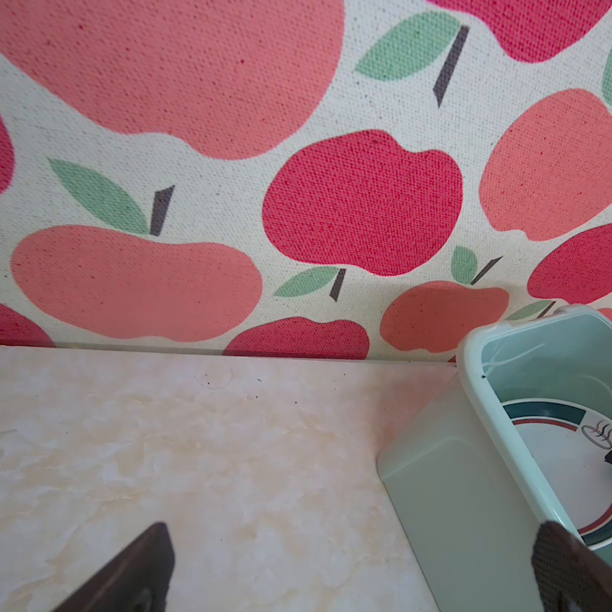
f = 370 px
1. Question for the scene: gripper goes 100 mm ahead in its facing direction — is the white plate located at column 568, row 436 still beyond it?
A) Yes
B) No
A) Yes
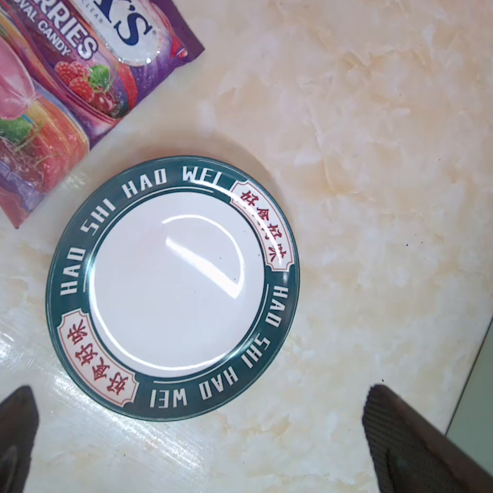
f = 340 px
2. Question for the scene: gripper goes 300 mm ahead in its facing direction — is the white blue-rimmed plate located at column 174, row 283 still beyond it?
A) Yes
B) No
B) No
